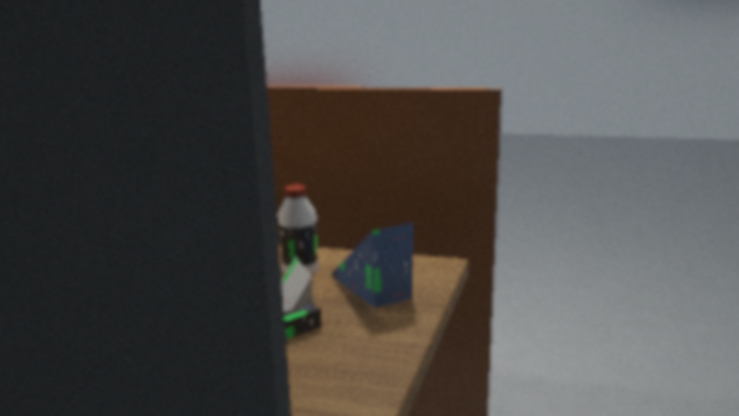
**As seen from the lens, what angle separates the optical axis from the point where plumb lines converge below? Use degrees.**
Approximately 73 degrees.

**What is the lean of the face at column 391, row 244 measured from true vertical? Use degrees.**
Approximately 0 degrees.

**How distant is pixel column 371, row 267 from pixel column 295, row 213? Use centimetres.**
Approximately 17 centimeters.

